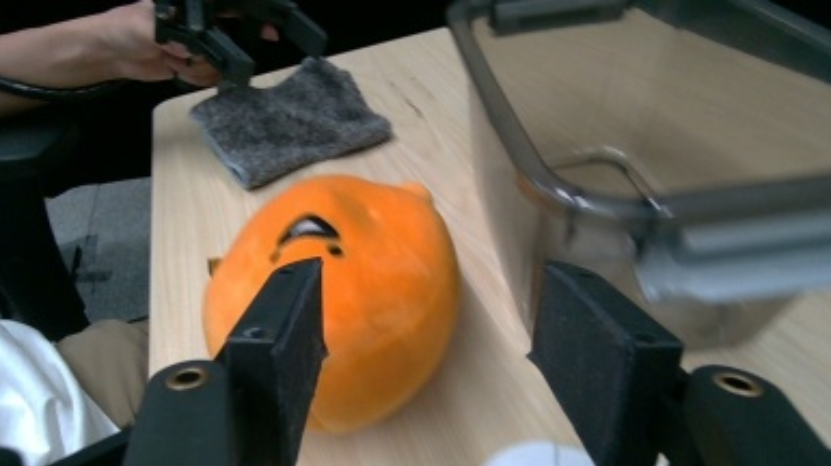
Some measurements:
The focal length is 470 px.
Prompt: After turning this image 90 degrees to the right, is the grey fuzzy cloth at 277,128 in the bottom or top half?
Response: top

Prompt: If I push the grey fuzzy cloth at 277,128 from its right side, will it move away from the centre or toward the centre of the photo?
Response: away from the centre

